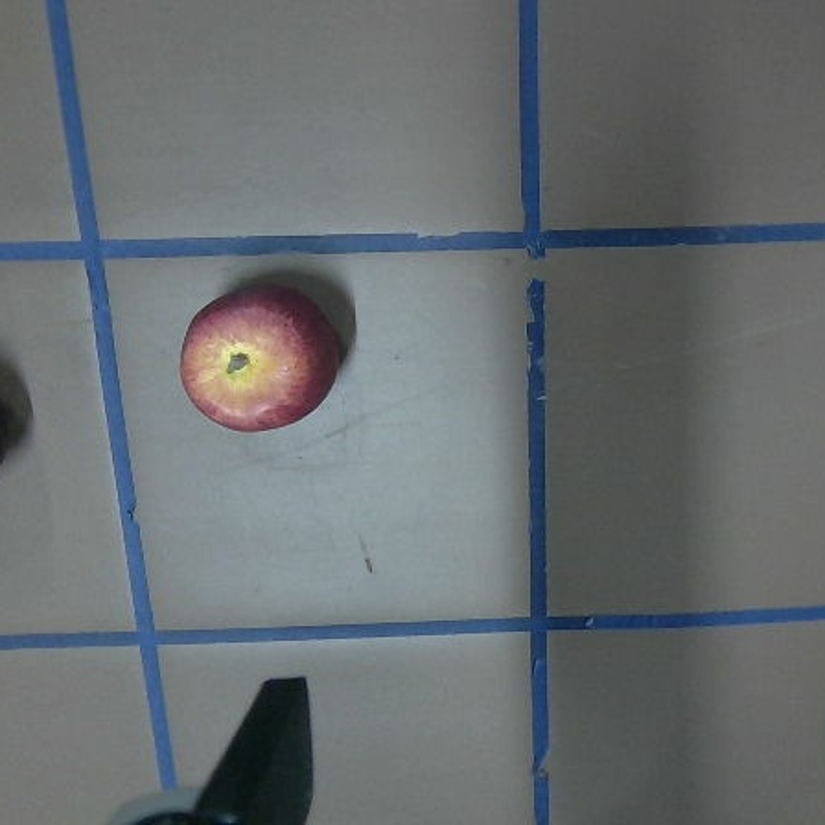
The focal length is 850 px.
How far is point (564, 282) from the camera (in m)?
0.472
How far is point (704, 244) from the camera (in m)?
0.468
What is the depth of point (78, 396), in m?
0.482
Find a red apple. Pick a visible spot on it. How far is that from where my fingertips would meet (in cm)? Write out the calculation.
Where the fingertips would meet: at (564, 692), depth ~ 16.0 cm
Red apple: at (262, 354), depth ~ 41.5 cm
Ahead = object depth - fingertip depth = 41.5 - 16.0 = 25.5 cm
Right of the fingertips ~ -12.7 cm
Down from the fingertips ~ -7.3 cm
Total distance = sqrt(ahead**2 + right**2 + down**2) = sqrt(25.5**2 + (-12.7)**2 + (-7.3)**2) = 29.4 cm
